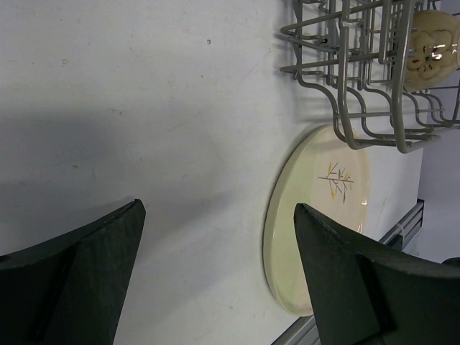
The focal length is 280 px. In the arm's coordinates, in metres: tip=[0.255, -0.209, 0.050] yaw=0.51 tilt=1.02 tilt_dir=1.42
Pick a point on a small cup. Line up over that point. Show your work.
Small cup: pixel (424, 50)
Going straight down, the gripper lands at: (174, 195)
Offset right in the picture ≈ 0.351 m
Offset up in the picture ≈ 0.148 m
Picture right, in the arm's axes = (cos(yaw), sin(yaw)) = (cos(0.51), sin(0.51)) = (0.873, 0.488)
Picture up, in the arm's axes = (-sin(yaw), cos(yaw)) = (-0.488, 0.873)
Move = offset right × picture right + offset up × picture up = 0.351 × (0.873, 0.488) + 0.148 × (-0.488, 0.873) = (0.234, 0.300) m
New position = tip + move = (0.255, -0.209) + (0.234, 0.300) = (0.489, 0.091) m
Length of the move = √(0.234² + 0.300²) = 0.380 m
Already lined up (within 0.02 m)? 0.380 ≥ 0.02, so no
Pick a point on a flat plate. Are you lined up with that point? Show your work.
Flat plate: pixel (330, 198)
Going straight down, the gripper lands at: (174, 195)
Offset right in the picture ≈ 0.210 m
Offset up in the picture ≈ -0.034 m
Picture right, in the arm's axes = (cos(yaw), sin(yaw)) = (cos(0.51), sin(0.51)) = (0.873, 0.488)
Picture up, in the arm's axes = (-sin(yaw), cos(yaw)) = (-0.488, 0.873)
Move = offset right × picture right + offset up × picture up = 0.210 × (0.873, 0.488) + (-0.034) × (-0.488, 0.873) = (0.200, 0.073) m
New position = tip + move = (0.255, -0.209) + (0.200, 0.073) = (0.455, -0.136) m
Length of the move = √(0.200² + 0.073²) = 0.213 m
Lined up (within 0.02 m)? 0.213 ≥ 0.02, so no
